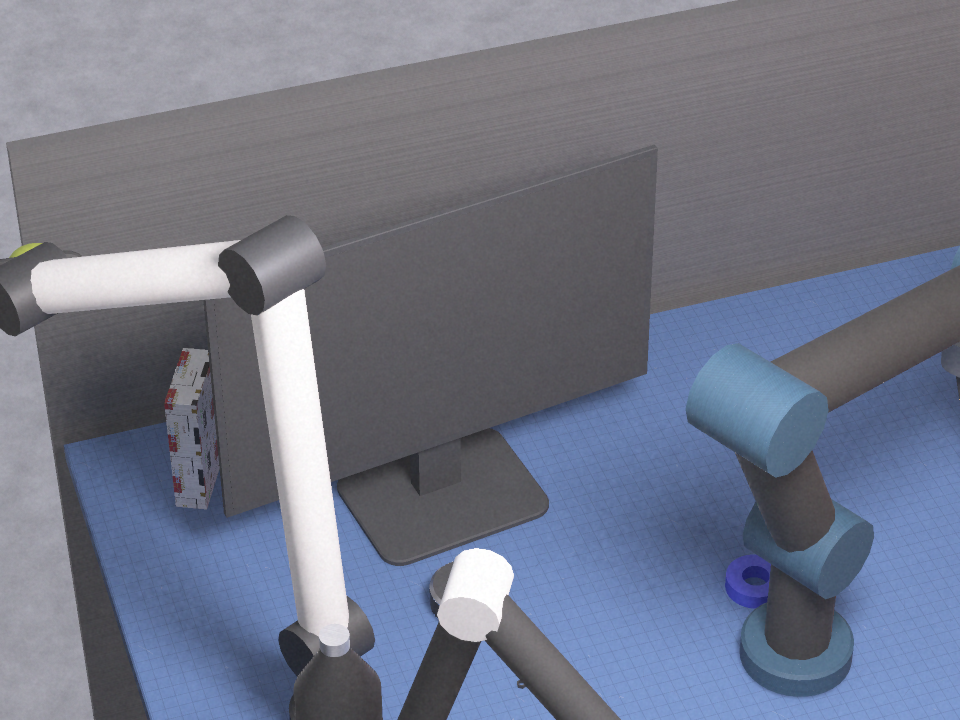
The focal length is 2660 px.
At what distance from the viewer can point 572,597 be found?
307.4 cm

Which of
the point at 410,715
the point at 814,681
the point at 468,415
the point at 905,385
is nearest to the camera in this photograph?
the point at 410,715

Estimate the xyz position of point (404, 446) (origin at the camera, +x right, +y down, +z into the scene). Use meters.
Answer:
(-0.088, 0.101, 3.108)

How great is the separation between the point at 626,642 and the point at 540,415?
394mm

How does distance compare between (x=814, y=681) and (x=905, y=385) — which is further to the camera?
(x=905, y=385)

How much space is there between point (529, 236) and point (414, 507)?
0.386 meters

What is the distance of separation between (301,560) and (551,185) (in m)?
0.530

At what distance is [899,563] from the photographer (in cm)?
311.2

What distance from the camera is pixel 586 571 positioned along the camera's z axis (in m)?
3.105

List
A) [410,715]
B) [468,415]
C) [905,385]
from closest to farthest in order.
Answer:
[410,715] < [468,415] < [905,385]

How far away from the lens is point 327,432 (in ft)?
9.957

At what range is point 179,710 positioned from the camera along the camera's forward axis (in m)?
2.947

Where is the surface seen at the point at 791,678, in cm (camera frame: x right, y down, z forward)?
(34.4, 35.2, 293.5)

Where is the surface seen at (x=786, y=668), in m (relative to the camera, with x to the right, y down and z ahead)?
(0.339, 0.341, 2.942)

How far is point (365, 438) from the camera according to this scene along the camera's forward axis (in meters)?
3.070

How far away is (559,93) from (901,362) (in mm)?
650

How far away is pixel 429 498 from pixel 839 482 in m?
0.497

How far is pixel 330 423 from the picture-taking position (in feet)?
9.936

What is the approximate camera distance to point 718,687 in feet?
9.737

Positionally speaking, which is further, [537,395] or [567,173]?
[537,395]

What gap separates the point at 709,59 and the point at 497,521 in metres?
0.622

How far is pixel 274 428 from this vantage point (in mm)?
2641
